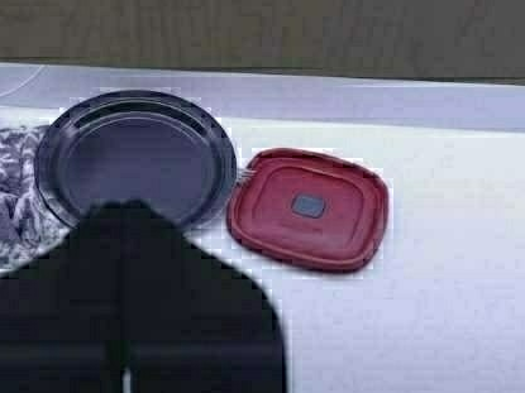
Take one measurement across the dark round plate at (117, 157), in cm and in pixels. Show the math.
True size ≈ 21.3 cm
Endpoints: (36, 157), (235, 159)
Size in pixels = √((235 - 36)² + (159 - 157)²) = 199 px
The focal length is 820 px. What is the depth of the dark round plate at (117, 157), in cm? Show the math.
Distance from the camera = focal length · true size / size in pixels = 820 · 21.3 / 199 = 87.8 cm
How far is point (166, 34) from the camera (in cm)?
48.3
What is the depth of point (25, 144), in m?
0.87
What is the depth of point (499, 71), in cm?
49.0
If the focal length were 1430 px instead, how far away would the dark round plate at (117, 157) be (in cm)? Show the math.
Distance from the camera = focal length · true size / size in pixels = 1430 · 21.3 / 199 = 153.1 cm
